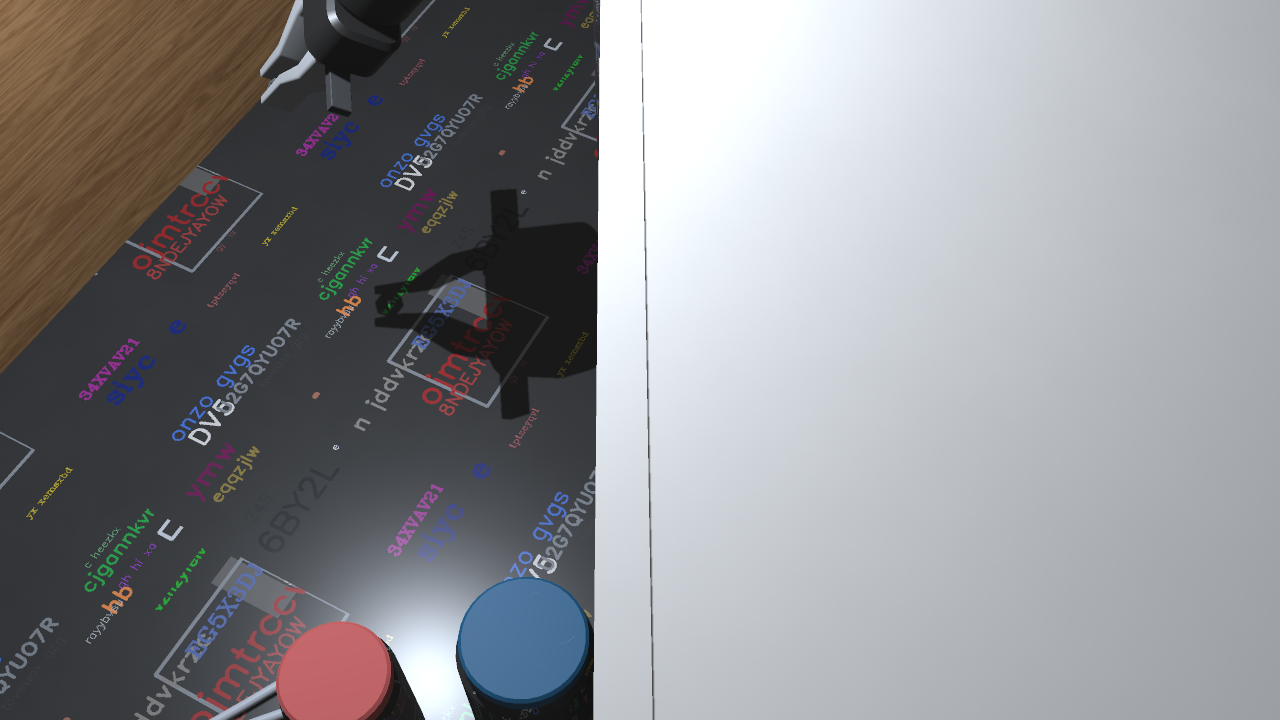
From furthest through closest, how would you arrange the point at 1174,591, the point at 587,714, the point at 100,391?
the point at 100,391 → the point at 587,714 → the point at 1174,591

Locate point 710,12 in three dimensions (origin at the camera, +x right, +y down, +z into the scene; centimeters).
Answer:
(2.7, -13.5, 46.9)

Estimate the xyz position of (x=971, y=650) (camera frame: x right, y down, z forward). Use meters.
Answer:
(0.091, 0.080, 0.331)

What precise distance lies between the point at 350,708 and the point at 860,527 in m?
0.416

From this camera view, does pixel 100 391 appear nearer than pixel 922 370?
No

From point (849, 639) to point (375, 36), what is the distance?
45.7cm

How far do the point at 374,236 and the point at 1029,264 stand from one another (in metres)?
0.716

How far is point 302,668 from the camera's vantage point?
26.84 inches

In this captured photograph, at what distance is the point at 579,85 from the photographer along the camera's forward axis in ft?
3.676

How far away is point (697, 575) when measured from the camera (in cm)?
34.2

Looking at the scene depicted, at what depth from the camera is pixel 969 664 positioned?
12.96 inches

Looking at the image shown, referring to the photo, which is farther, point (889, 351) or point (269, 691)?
point (269, 691)

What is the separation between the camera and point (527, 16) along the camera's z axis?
117.0cm

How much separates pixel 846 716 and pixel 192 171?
0.901m

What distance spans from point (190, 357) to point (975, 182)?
2.340ft

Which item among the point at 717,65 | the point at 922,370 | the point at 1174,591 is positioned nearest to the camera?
the point at 1174,591

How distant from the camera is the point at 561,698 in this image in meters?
0.707

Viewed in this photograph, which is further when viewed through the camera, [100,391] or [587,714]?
[100,391]

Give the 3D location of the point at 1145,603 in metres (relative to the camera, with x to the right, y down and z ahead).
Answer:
(0.142, 0.068, 0.339)

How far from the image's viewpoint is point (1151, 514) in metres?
0.354

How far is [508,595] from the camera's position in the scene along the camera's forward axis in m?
0.723

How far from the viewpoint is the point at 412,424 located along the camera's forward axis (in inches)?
36.33

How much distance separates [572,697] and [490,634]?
6.1cm
